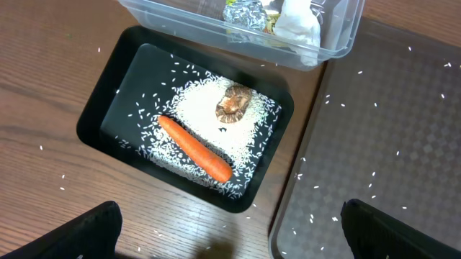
Tell me the width of the black tray seen at [138, 36] in the real world. (in centimetres) Tell me briefly.
Answer: 28 cm, roughly.
How about the carrot, does it exceed 1 cm across? (yes/no)
Answer: Yes.
I'd like the distance from the camera to the carrot. (in centimetres) Answer in a sentence.
Answer: Its depth is about 34 cm.
The carrot: how long (centimetres)? Tell me briefly.
Answer: Looks like 14 cm.
